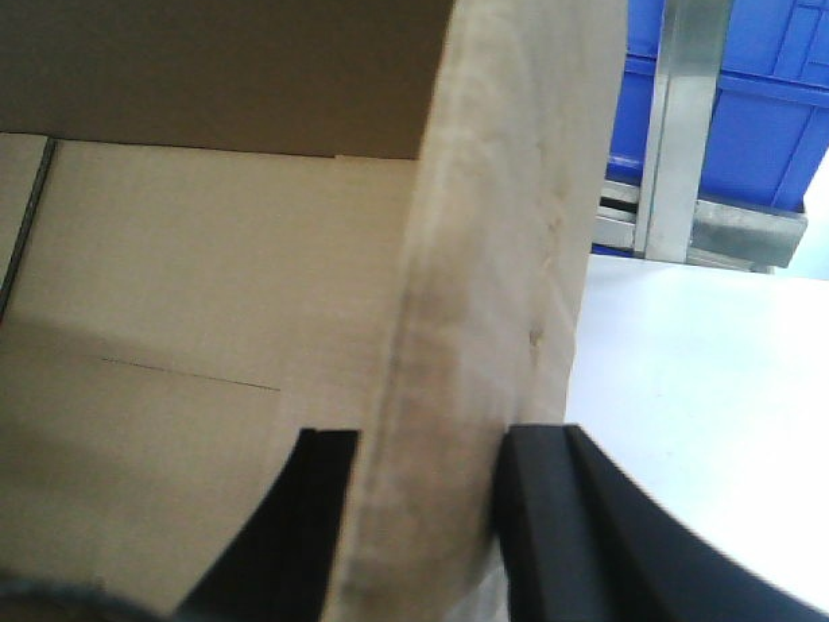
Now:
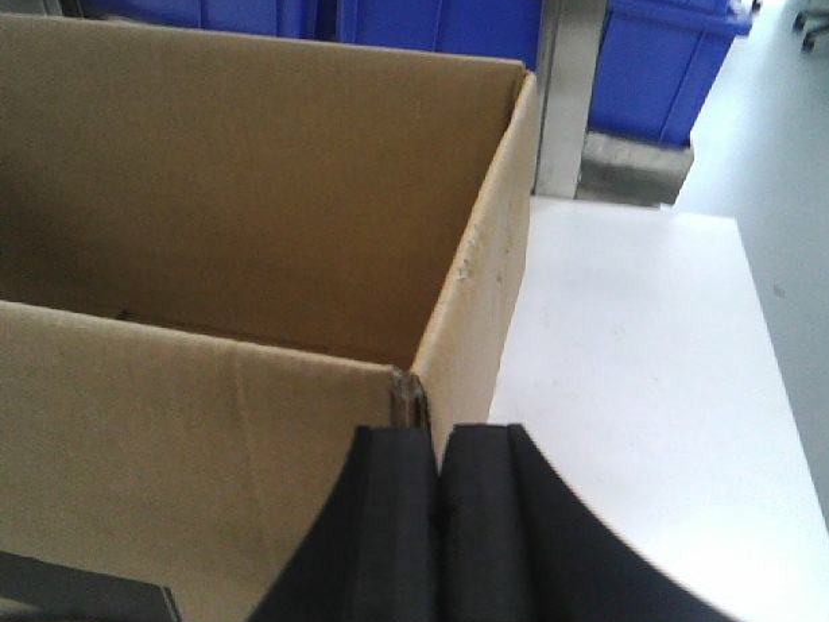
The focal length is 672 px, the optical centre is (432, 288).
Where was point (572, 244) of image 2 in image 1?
[684, 315]
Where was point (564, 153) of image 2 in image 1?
[674, 220]
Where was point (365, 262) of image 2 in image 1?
hidden
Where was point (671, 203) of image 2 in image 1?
[785, 266]
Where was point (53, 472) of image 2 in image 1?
hidden
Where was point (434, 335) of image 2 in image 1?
hidden
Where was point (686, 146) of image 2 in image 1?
[799, 211]
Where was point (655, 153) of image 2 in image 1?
[768, 218]
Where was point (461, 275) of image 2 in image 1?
hidden
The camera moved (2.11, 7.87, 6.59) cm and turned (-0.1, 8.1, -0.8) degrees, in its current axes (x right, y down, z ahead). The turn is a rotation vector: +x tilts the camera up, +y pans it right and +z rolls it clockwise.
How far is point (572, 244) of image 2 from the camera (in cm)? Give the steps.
Match in image 1: (684, 315)
Lens distortion: small
Without the rotation = (684, 315) rotated by (0.1, -8.1, 0.8) degrees = (580, 315)
Parallax in y = 315 − 244 = 71 px
Pixels from centre = 315 − 288 = 27 px
Depth = (focal length × move down − pixels from centre × move ahead) / parallax = (672 × 7.87 − 27 × 6.59) / 71 = (5288.64 − 177.93) / 71 = 5110.71 / 71 = 72.0 cm
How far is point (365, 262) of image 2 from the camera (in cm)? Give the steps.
Match in image 1: hidden, so can't triangulate
Depth ≈ 46.1 cm
